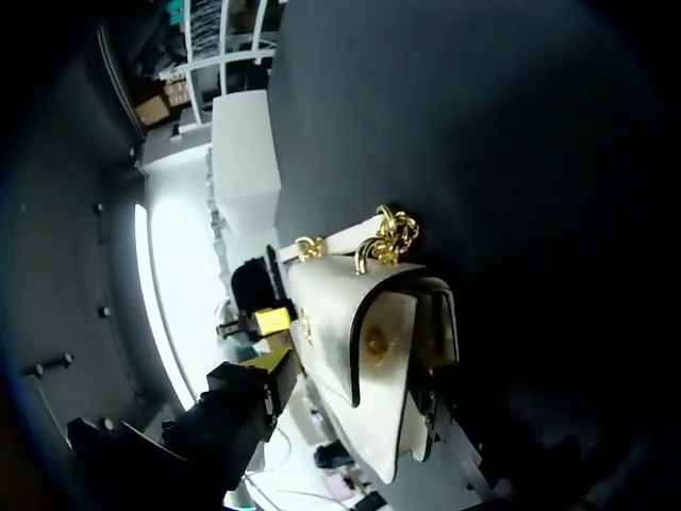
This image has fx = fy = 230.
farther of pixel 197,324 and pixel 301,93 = pixel 197,324
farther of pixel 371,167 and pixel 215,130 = pixel 215,130
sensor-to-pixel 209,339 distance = 2.25 m
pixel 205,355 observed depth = 2.21 m
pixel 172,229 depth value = 2.21 m
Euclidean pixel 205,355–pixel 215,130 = 2.76 m
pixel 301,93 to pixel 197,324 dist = 2.86 m
